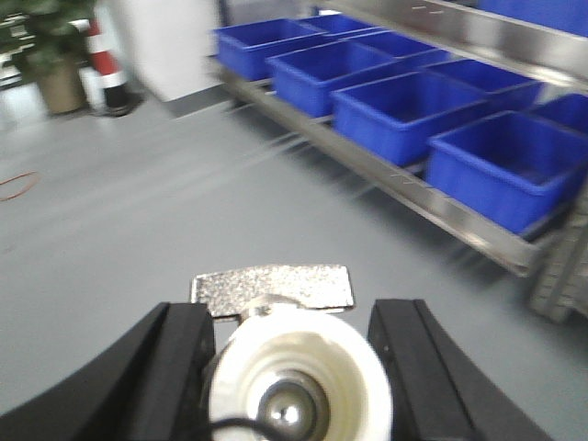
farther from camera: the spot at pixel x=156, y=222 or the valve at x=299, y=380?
the spot at pixel x=156, y=222
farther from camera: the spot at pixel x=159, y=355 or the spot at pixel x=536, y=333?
the spot at pixel x=536, y=333
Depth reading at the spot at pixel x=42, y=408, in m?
0.078 metres
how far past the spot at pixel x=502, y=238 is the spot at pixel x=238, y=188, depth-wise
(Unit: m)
0.659 metres
